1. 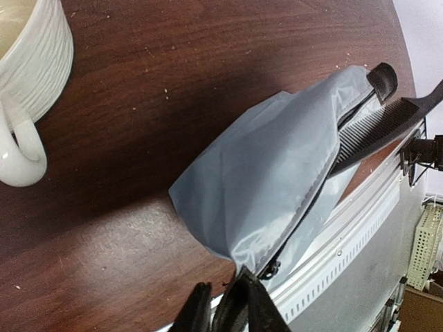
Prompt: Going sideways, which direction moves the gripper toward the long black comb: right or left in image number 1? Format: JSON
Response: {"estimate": "right"}

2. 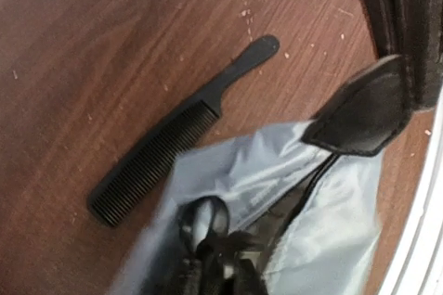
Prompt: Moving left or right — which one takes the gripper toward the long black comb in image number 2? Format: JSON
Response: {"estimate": "left"}

